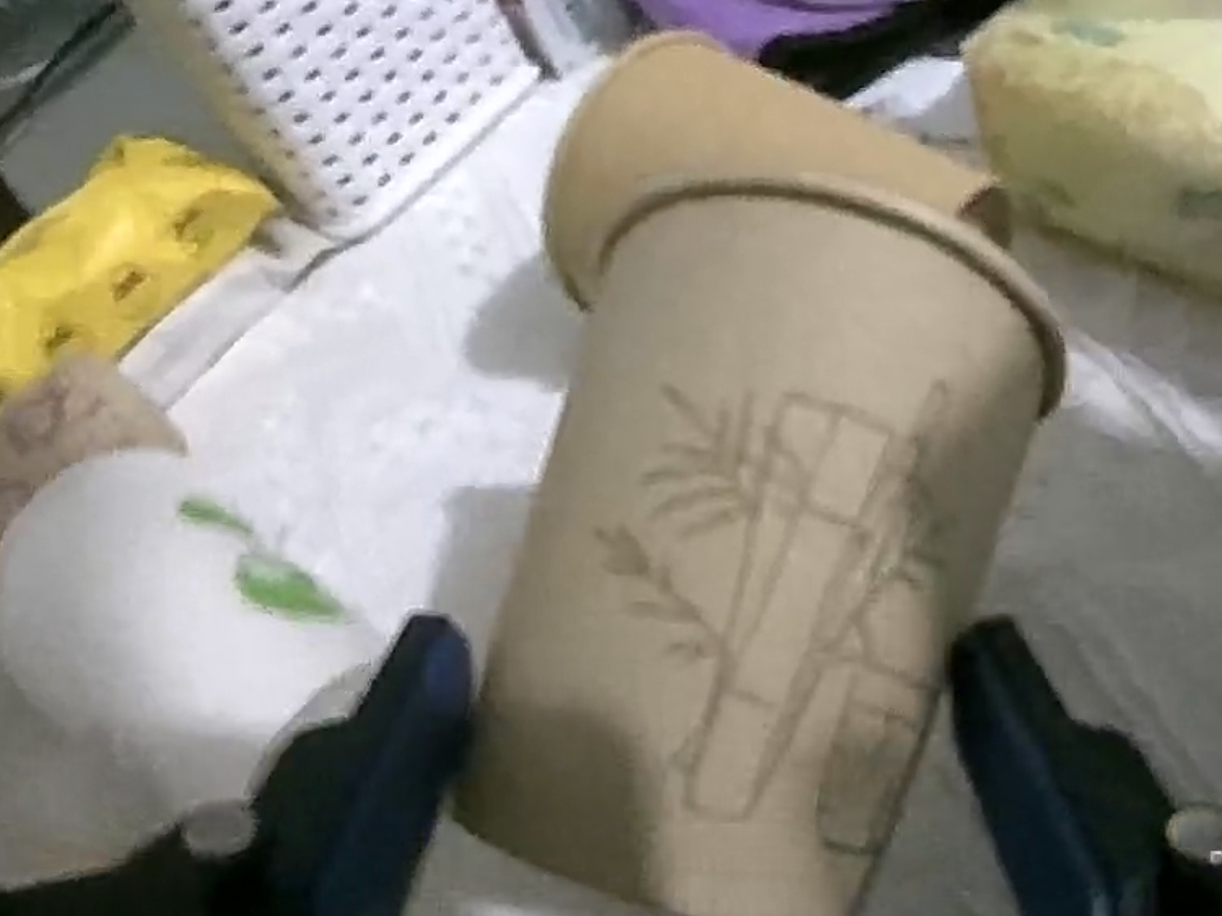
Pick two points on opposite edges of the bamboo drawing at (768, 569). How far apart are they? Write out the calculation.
Actual span: about 4.4 cm
Opposite edges: (757, 811), (777, 401)
Span in the image = sqrt((777 - 757)^2 + (811 - 401)^2) = 410 px
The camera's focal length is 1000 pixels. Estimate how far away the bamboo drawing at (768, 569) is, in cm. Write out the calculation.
Distance = focal length * actual span / span in the image = 1000 * 4.4 / 410 = 10.7 cm
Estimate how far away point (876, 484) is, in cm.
10.7
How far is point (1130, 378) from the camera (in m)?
0.20
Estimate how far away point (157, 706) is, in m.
0.15
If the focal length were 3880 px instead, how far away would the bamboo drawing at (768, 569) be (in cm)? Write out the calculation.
Distance = focal length * actual span / span in the image = 3880 * 4.4 / 410 = 41.6 cm
